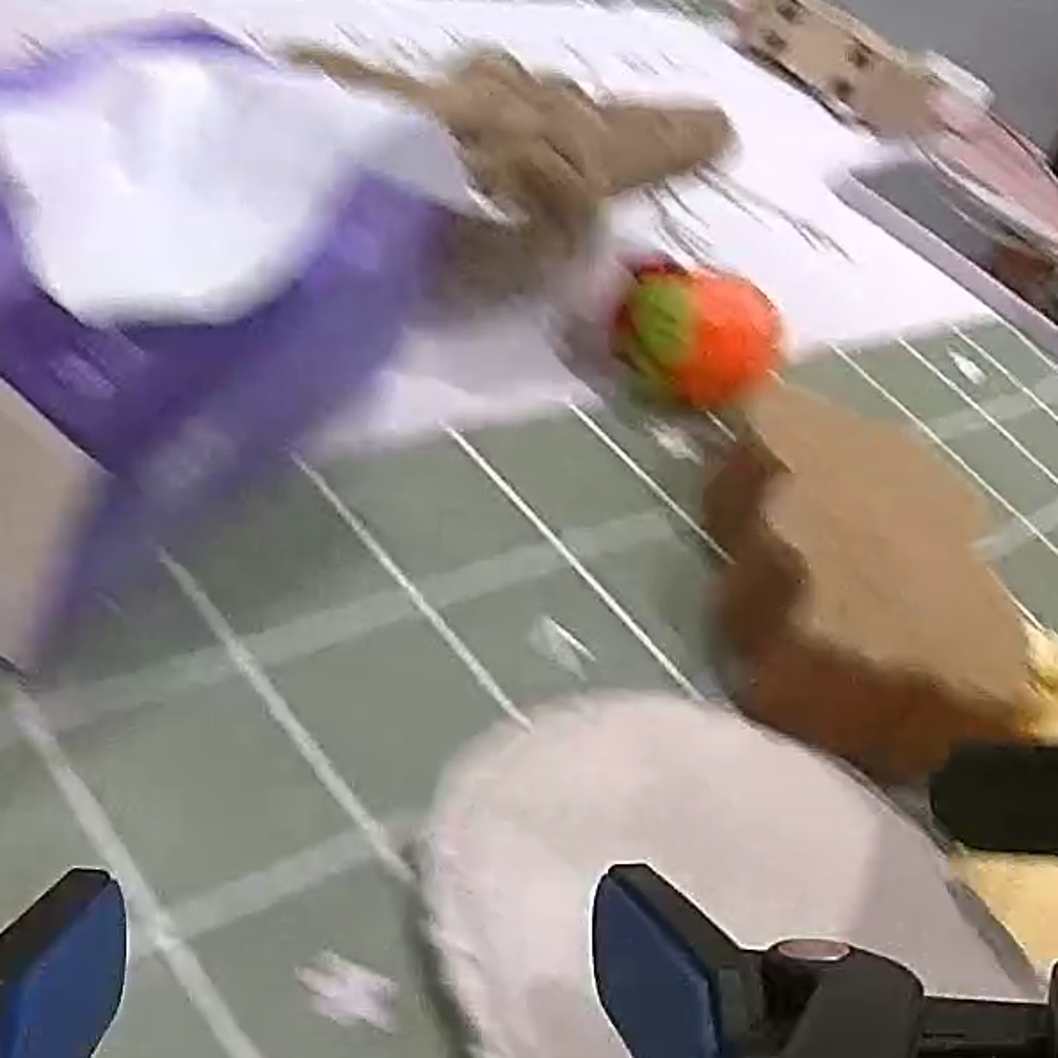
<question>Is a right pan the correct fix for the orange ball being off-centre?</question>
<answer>yes</answer>
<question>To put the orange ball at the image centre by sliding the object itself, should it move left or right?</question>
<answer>left</answer>
